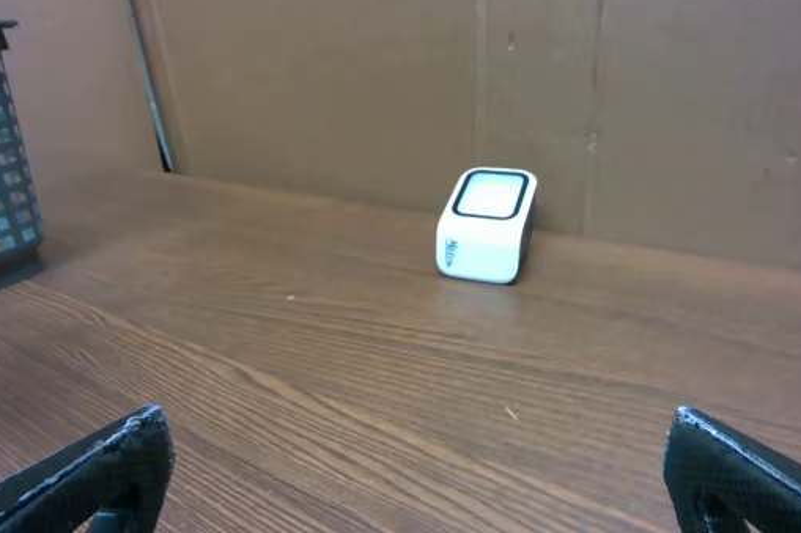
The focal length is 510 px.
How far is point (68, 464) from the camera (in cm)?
6.9
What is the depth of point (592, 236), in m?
0.633
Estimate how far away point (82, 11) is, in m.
0.919
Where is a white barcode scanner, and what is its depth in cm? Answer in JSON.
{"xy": [485, 225], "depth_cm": 52.3}
